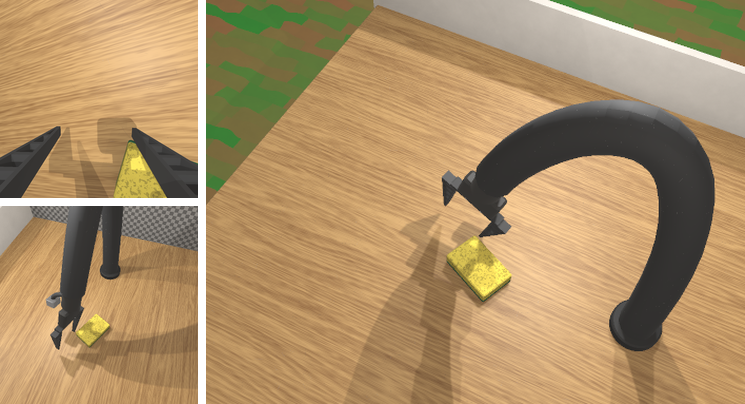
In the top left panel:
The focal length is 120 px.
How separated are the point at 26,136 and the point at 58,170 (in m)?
0.079

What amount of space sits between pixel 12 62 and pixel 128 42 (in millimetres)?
191

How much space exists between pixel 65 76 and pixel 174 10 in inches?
5.95

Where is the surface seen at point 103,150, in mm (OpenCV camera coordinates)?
(6, 72, 167)

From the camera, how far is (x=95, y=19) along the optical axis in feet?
0.520

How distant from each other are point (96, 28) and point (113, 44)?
0.107 feet

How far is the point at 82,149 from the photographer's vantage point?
6.91 inches

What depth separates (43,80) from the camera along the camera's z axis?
0.187 metres

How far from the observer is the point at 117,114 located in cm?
15.8

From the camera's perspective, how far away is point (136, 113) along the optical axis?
0.498ft

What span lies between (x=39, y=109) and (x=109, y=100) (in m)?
0.115

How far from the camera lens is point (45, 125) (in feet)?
0.628

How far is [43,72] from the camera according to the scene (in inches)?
7.34

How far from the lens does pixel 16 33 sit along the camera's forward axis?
7.74 inches

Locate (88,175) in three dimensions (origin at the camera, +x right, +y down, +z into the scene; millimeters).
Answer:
(-16, 113, 176)

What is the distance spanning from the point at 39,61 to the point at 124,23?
0.135m

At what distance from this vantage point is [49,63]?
182 millimetres

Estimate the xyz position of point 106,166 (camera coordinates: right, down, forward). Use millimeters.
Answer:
(11, 94, 167)
